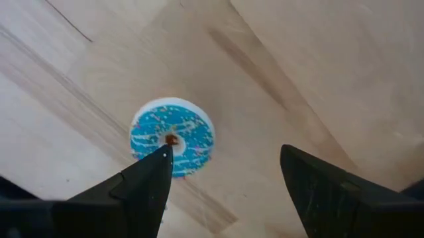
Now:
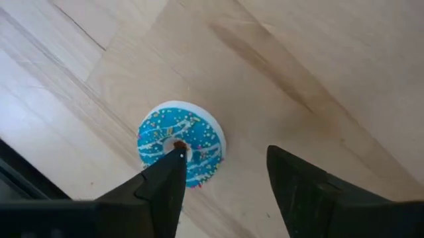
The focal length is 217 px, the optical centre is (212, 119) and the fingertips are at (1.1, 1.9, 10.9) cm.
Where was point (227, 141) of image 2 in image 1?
[217, 139]
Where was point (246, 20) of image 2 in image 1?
[241, 29]
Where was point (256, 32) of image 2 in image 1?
[250, 41]
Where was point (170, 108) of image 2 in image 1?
[175, 106]
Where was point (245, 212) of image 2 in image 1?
[226, 194]
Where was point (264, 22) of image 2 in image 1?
[258, 33]
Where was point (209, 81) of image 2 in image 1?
[202, 80]
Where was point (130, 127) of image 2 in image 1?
[116, 121]
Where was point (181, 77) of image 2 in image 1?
[175, 74]
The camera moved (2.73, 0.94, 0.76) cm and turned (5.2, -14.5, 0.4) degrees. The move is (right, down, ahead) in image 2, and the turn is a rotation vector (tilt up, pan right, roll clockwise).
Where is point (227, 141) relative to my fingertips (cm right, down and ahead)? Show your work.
Match in image 1: (217, 139)
Lens distortion: small
Corrected for the turn = (217, 139) rotated by (-5.2, 14.5, -0.4) degrees = (274, 160)
Parallax in x = 274 - 227 = 47 px
Pixels from centre = 274 - 212 = 62 px
Depth = (focal length · move right - pixels from centre · move ahead) / parallax = (217 · 2.73 - 62 · 0.76) / 47 = (592.41 - 47.12) / 47 = 545.29 / 47 = 11.6 cm
Right of the camera = (x - centre x) · depth / focal length = (227 - 212) · 11.6 / 217 = 0.8 cm
Down from the camera = (y - centre y) · depth / focal length = (141 - 119) · 11.6 / 217 = 1.2 cm
From the fingertips = (right, down, depth) - fingertips = (0.8, 1.2, 11.6) - (1.1, 1.9, 10.9) = (-0.3, -0.7, 0.7) cm
Between the fingers? maybe
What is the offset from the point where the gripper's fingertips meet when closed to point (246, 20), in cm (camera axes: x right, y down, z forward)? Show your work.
Match in image 1: (241, 29)
Lens distortion: small
Corrected for the turn = (241, 29) rotated by (-5.2, 14.5, -0.4) degrees = (298, 46)
Parallax in x = 298 - 246 = 52 px
Pixels from centre = 298 - 212 = 86 px
Depth = (focal length · move right - pixels from centre · move ahead) / parallax = (217 · 2.73 - 86 · 0.76) / 52 = (592.41 - 65.36) / 52 = 527.05 / 52 = 10.1 cm
Right of the camera = (x - centre x) · depth / focal length = (246 - 212) · 10.1 / 217 = 1.6 cm
Down from the camera = (y - centre y) · depth / focal length = (20 - 119) · 10.1 / 217 = -4.6 cm
From the fingertips = (right, down, depth) - fingertips = (1.6, -4.6, 10.1) - (1.1, 1.9, 10.9) = (0.5, -6.5, -0.8) cm
Between the fingers? no
